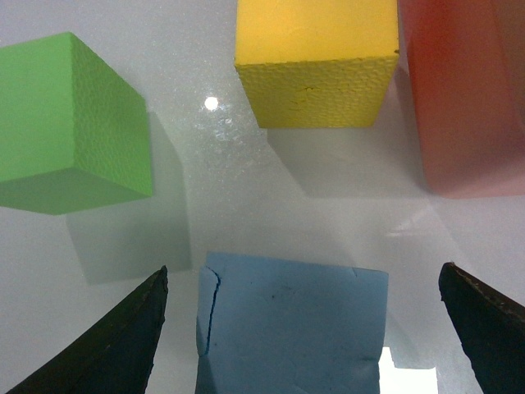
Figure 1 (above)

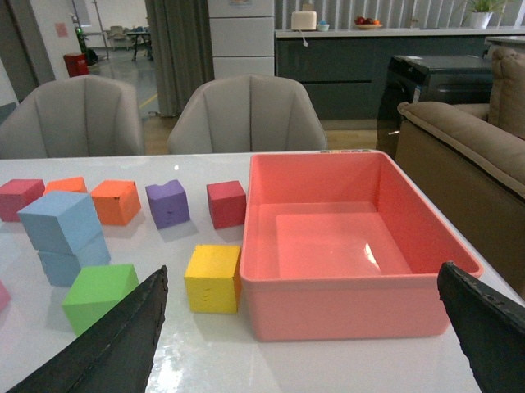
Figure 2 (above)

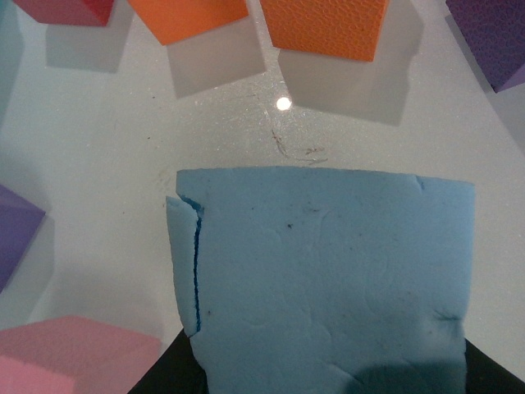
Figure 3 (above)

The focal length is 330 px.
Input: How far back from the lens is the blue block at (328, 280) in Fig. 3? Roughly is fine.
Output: Around 6 cm.
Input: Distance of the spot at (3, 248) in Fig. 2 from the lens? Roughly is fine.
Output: Around 54 cm.
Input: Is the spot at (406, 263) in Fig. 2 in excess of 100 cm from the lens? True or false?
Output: False.
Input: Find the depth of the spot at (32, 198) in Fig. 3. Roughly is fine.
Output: Around 22 cm.
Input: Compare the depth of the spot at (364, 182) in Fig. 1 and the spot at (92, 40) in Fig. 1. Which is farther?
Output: The spot at (92, 40) in Fig. 1.
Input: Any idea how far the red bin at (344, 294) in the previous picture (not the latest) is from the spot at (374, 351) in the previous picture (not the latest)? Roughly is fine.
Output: Around 9 cm.
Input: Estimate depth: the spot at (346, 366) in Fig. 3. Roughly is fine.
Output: Around 6 cm.
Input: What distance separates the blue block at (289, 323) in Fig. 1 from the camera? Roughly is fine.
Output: Around 10 cm.
